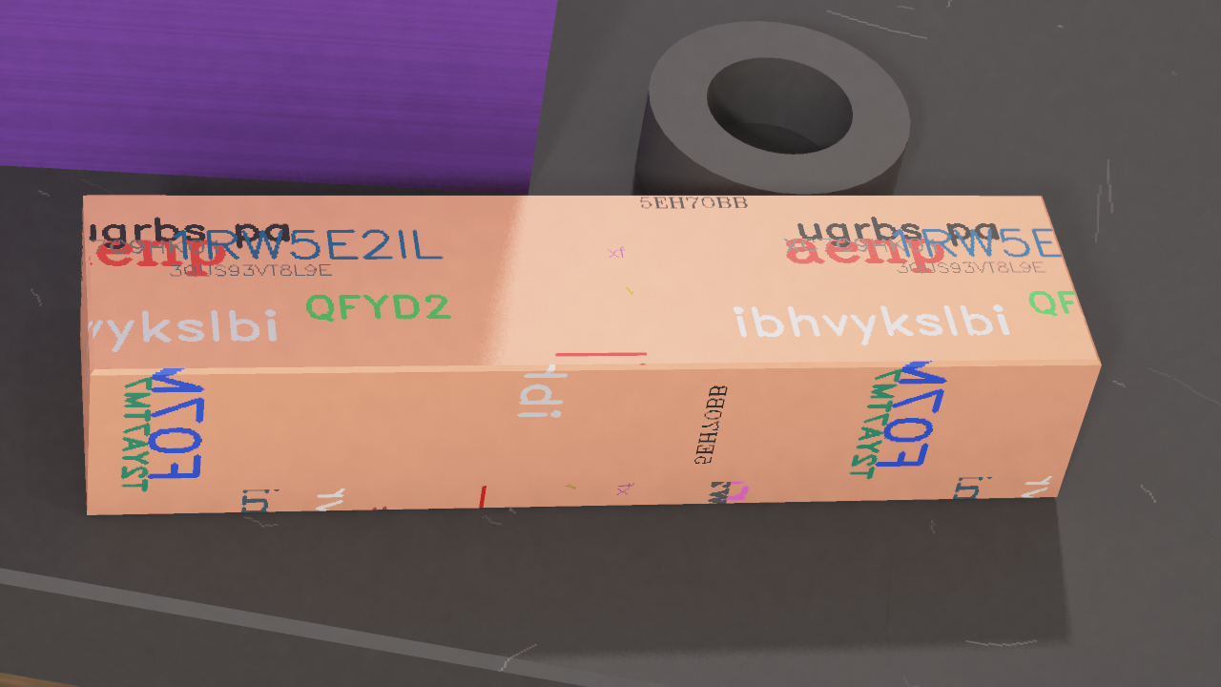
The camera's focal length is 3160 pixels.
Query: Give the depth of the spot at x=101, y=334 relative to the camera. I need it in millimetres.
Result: About 577mm.
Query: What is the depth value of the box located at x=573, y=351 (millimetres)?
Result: About 590mm.
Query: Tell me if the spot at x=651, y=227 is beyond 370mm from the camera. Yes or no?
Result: Yes.
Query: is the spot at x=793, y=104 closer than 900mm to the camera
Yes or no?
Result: Yes.
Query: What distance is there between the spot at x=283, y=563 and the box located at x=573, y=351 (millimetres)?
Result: About 68mm.
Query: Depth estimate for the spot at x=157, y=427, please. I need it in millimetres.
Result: About 582mm.
